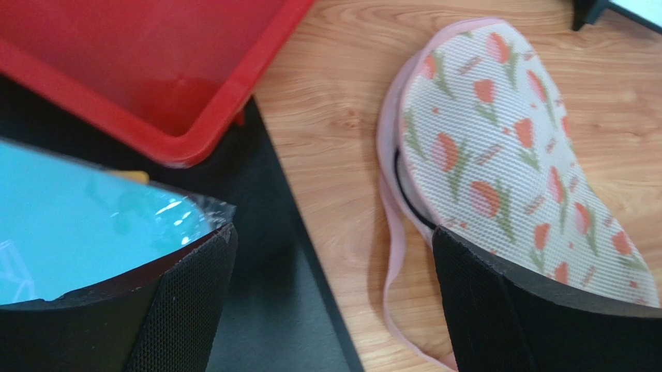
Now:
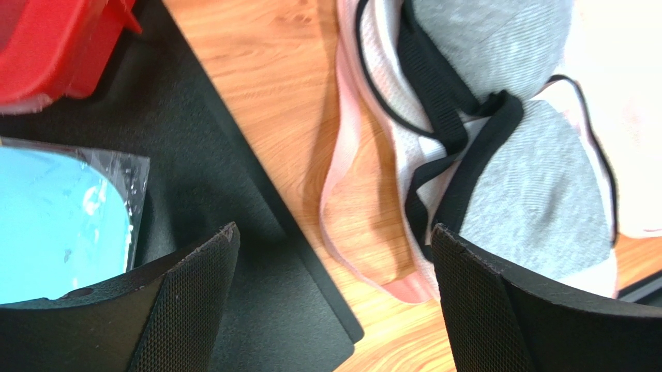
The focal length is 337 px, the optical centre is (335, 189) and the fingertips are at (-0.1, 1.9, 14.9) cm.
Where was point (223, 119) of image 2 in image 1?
[282, 187]
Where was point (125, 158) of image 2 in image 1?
[220, 204]
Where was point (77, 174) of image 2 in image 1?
[186, 210]
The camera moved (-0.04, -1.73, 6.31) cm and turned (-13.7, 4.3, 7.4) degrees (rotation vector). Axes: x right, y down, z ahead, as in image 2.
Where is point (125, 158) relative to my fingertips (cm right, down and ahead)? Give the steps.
Same point in image 1: (220, 204)
Lens distortion: small
With the camera's turn undone = (220, 204) rotated by (13.7, -4.3, -7.4) degrees = (187, 139)
Parallax in x = 187 - 125 = 62 px
Pixels from centre = 187 - 335 = -148 px
Depth = (focal length * move right - pixels from centre * move ahead) / parallax = (337 * (-0.04) - (-148) * 6.31) / 62 = (-13.48 - (-933.88)) / 62 = 920.4 / 62 = 14.8 cm
Right of the camera = (x - centre x) * depth / focal length = (125 - 335) * 14.8 / 337 = -9.2 cm
Down from the camera = (y - centre y) * depth / focal length = (158 - 189) * 14.8 / 337 = -1.4 cm
Offset = (right, down, depth) - fingertips = (-9.2, -1.4, 14.8) - (-0.1, 1.9, 14.9) = (-9.1, -3.3, -0.1) cm
Would the fingertips close on that exact spot? no
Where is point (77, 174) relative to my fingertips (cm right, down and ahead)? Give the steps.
Same point in image 1: (186, 210)
Lens distortion: small
With the camera's turn undone = (186, 210) rotated by (13.7, -4.3, -7.4) degrees = (152, 150)
Parallax in x = 152 - 77 = 75 px
Pixels from centre = 152 - 335 = -183 px
Depth = (focal length * move right - pixels from centre * move ahead) / parallax = (337 * (-0.04) - (-183) * 6.31) / 75 = (-13.48 - (-1154.73)) / 75 = 1141.25 / 75 = 15.2 cm
Right of the camera: about -11.8 cm
Down from the camera: about -0.7 cm
Offset = (right, down, depth) - fingertips = (-11.8, -0.7, 15.2) - (-0.1, 1.9, 14.9) = (-11.7, -2.6, 0.3) cm
Would the fingertips close on that exact spot? no
